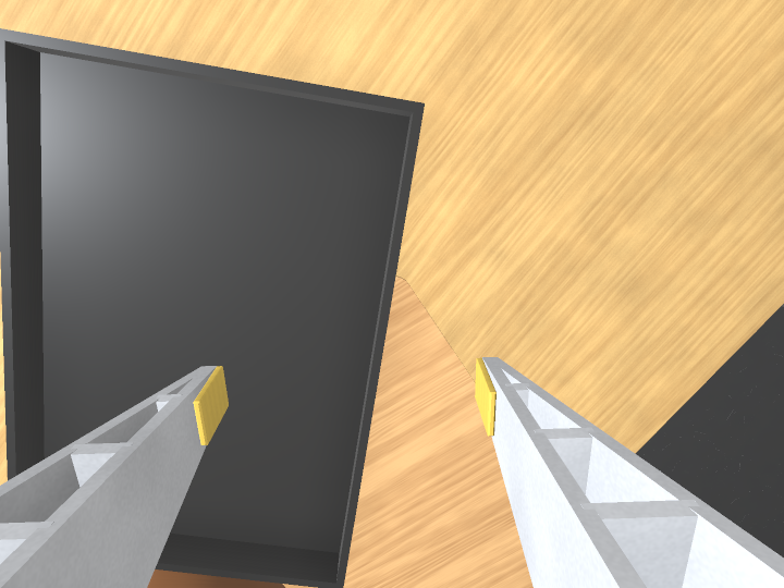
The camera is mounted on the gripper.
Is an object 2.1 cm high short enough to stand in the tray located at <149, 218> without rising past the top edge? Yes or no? Yes.
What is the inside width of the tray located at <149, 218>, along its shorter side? Approx. 24.6 cm.
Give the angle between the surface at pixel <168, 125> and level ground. Approx. 0 degrees.
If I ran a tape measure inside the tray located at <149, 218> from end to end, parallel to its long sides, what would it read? Approx. 36.0 cm.
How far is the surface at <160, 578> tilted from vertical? Approx. 2 degrees.
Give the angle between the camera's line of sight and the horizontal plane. Approx. 75 degrees.
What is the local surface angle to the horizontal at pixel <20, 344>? Approx. 90 degrees.
